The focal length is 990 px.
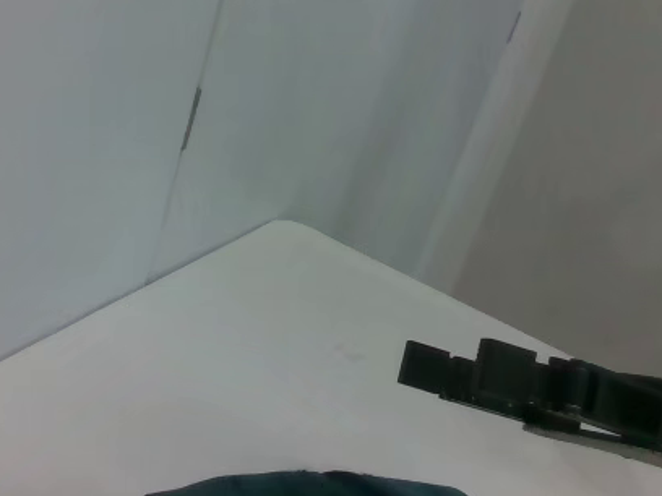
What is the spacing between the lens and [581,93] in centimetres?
145.0

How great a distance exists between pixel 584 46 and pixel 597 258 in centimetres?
31.3

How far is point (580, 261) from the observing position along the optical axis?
151.5 cm

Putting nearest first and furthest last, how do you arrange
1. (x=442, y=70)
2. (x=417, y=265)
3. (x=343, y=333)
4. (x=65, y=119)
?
(x=65, y=119) → (x=343, y=333) → (x=442, y=70) → (x=417, y=265)

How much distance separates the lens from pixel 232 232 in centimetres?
77.3

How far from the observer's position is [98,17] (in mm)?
477

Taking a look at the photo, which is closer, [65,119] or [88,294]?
[65,119]

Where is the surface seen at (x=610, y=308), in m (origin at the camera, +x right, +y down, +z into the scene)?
(0.414, 0.089, 1.520)

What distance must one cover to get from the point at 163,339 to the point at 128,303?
0.133ft

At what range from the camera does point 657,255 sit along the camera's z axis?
1475mm

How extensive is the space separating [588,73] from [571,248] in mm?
261

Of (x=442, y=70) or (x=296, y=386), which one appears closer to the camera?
(x=296, y=386)

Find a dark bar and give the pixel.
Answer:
[557,391]

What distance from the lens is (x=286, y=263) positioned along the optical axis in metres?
0.79

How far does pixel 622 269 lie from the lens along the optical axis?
58.94 inches

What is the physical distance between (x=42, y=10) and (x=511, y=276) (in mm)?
1203

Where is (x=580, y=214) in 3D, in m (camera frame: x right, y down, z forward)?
(0.365, -0.050, 1.495)

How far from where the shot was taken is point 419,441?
0.63 meters
